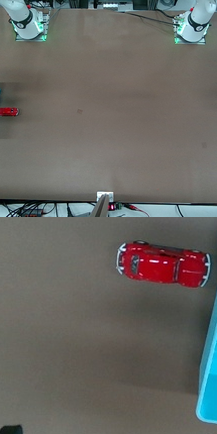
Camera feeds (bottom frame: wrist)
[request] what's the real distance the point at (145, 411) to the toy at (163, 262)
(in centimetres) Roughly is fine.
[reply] 24 centimetres.
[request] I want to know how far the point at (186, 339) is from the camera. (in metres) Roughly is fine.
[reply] 0.53 metres.
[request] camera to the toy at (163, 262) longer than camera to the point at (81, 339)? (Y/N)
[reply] N.
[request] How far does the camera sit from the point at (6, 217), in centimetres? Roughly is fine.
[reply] 50 centimetres.
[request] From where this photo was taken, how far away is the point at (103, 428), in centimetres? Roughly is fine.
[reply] 61 centimetres.
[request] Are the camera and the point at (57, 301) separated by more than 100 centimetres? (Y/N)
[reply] N.
